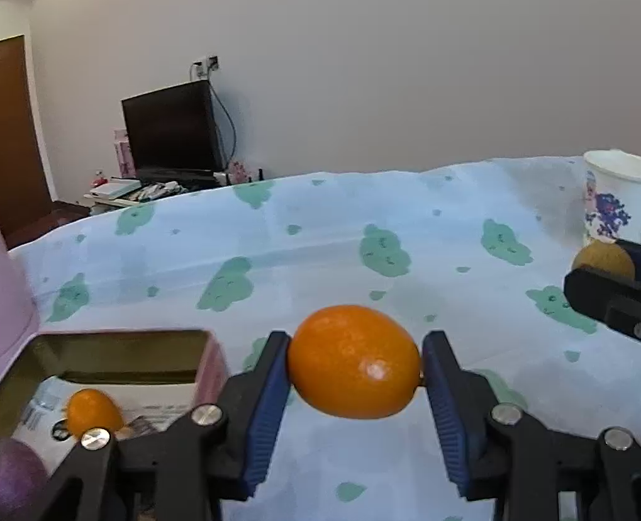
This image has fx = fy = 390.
<question>What's the front-to-back distance from pixel <196, 357> to pixel <298, 78>, relative to the camera in mm? A rough figure will do.</question>
<answer>My estimate is 1209 mm.</answer>
<question>What distance separates pixel <93, 24> from the camera in mm? A rough figure will do.</question>
<answer>Looks like 2006 mm.</answer>
<question>distance from camera to pixel <558, 169> in mm? A rough figure will do.</question>
<answer>387 mm from the camera.</answer>
<question>i need the depth for pixel <602, 378>
[mm] A rough figure will do.</question>
<answer>183 mm, roughly.</answer>
